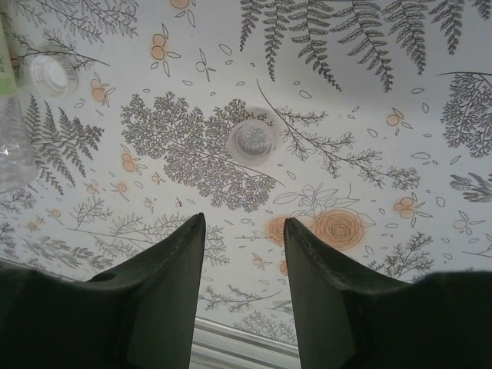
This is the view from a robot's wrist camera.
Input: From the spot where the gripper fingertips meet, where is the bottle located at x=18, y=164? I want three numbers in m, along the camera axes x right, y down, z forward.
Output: (-0.210, -0.036, 0.127)
